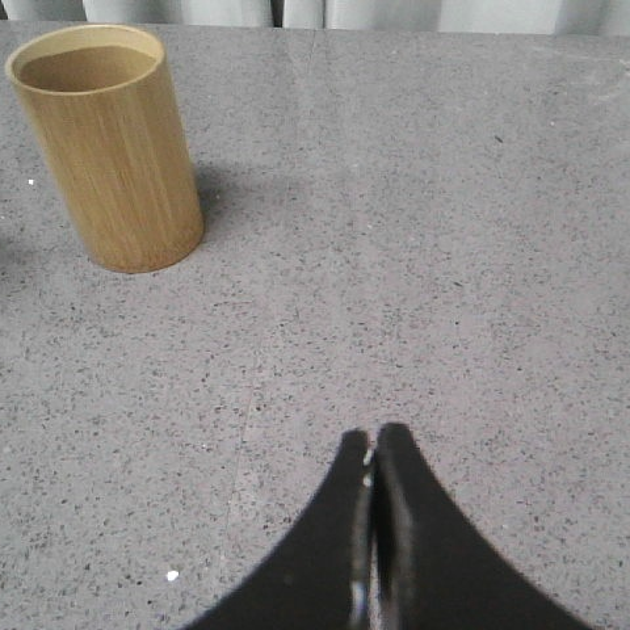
Ignore everything else; how wide is the cup?
1) 12mm 2) 77mm 3) 41mm 4) 22mm
2
What's the distance from my viewpoint to the cup?
1) 388mm 2) 769mm
1
